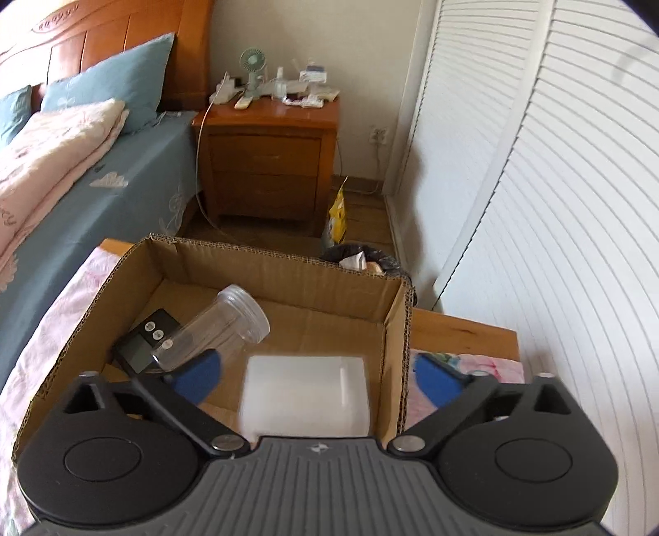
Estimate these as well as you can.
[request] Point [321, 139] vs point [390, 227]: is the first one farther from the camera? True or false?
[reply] False.
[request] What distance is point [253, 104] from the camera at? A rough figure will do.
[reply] ~0.92 m.
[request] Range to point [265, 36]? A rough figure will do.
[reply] ~0.90 m.
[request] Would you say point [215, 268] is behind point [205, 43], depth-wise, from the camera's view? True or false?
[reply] False.
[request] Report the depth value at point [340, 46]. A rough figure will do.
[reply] ~0.94 m.
